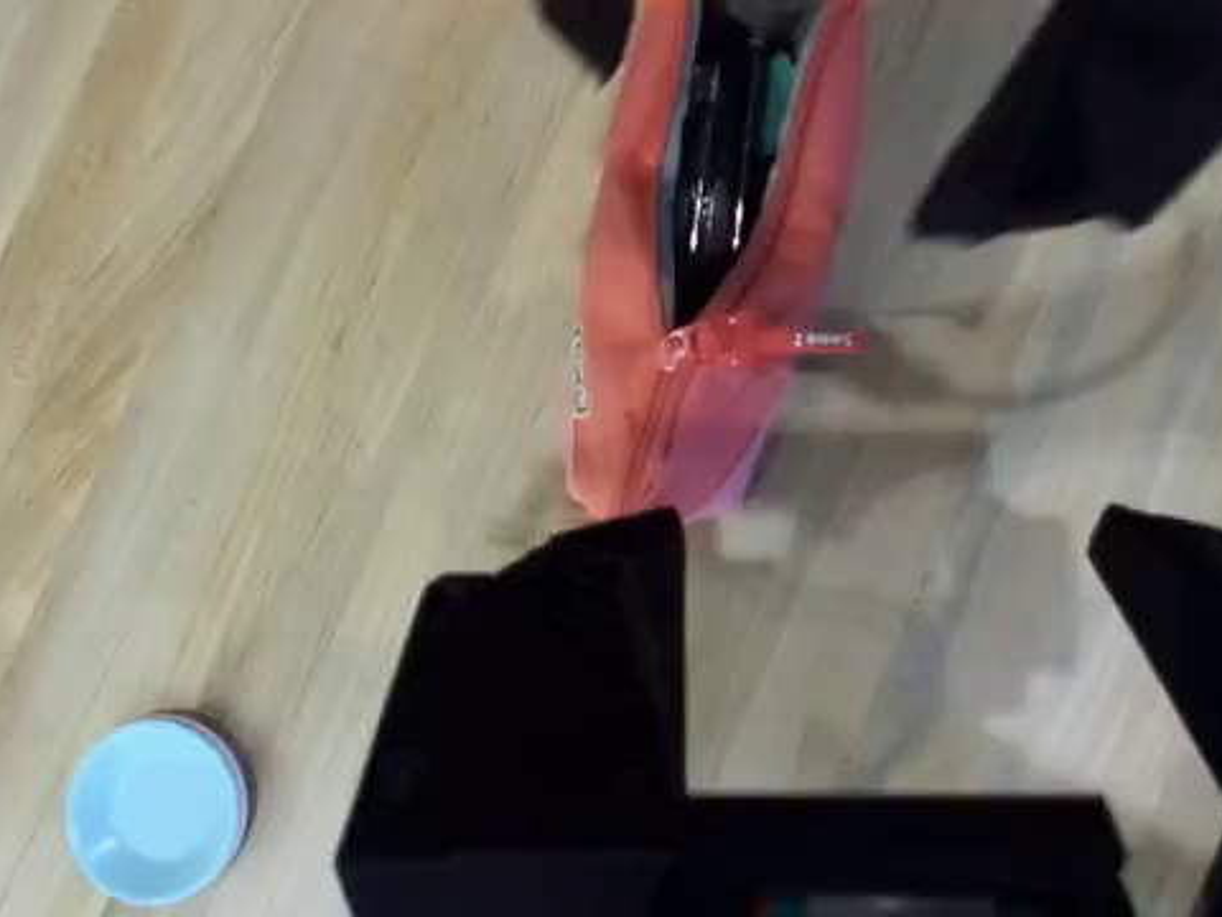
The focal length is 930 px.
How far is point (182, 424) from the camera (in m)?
0.432
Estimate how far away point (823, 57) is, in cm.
33.8
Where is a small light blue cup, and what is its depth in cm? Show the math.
Pixel: (159, 808)
Opposite edges: (64, 808), (253, 808)
Size in the image = 253 - 64 = 189 px
Real size ≈ 8.5 cm
Depth = focal length × real size / size in the image = 930 × 8.5 / 189 = 41.8 cm
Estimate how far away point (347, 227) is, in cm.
43.0
